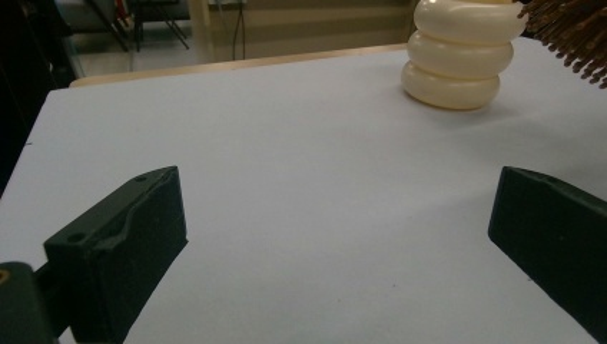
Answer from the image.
Give the depth of the point at (156, 26) relative to the camera. (in cm) Answer in JSON.

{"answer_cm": 358.9}

What is the direct line distance between the point at (123, 177) and the point at (527, 95)? (in cm) Answer in JSON.

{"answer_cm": 43.7}

Next: depth of the point at (211, 55) minus depth of the point at (534, 112). (in cm) Answer in JSON.

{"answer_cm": 117.1}

Please tell me the depth of the point at (29, 52) as seen from the camera. (in cm) Answer in JSON.

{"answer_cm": 105.2}

